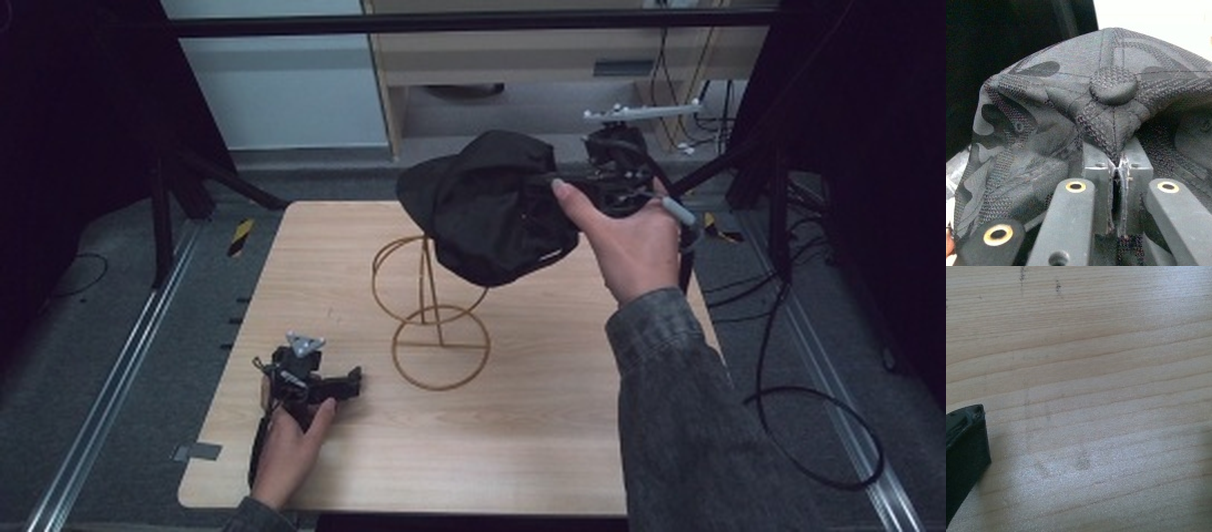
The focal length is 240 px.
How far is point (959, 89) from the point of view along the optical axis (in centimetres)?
141.0

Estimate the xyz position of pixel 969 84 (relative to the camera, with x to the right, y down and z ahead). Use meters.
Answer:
(-0.646, -0.286, 1.443)

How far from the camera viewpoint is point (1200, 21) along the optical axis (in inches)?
50.91

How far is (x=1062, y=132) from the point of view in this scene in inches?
3.79

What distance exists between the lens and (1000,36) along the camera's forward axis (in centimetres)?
146.1

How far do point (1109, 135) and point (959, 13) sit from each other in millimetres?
1466

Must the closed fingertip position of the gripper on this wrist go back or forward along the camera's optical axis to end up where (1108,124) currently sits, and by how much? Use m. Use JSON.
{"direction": "back", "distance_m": 0.026}

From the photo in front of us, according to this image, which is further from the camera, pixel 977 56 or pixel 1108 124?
pixel 977 56

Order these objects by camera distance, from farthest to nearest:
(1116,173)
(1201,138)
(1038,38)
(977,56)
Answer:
1. (1038,38)
2. (977,56)
3. (1201,138)
4. (1116,173)

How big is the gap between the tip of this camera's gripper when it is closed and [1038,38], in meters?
1.666

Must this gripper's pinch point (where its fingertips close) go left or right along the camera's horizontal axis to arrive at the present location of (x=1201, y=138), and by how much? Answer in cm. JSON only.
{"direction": "right", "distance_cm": 4.2}

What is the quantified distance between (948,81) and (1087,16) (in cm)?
88.3

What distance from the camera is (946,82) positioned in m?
1.341

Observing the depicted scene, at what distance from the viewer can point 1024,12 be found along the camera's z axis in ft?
4.877

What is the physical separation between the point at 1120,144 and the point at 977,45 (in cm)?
151.4

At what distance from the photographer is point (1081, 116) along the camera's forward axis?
89mm

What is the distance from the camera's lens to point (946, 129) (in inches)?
56.96

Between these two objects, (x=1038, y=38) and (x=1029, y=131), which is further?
(x=1038, y=38)

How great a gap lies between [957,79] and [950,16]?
0.325 metres

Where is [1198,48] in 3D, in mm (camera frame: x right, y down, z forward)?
(703, -500, 1392)

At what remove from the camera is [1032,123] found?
107 millimetres

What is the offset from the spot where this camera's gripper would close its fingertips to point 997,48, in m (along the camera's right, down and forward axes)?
(-0.507, -0.523, 1.366)

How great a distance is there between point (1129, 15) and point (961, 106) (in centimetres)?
116.1

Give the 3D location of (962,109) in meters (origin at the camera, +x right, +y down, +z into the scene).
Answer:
(-0.704, -0.144, 1.470)

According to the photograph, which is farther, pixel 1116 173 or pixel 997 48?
pixel 997 48

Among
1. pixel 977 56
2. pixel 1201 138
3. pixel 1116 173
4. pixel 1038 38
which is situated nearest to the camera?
pixel 1116 173

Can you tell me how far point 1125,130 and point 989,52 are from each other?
155.1 centimetres
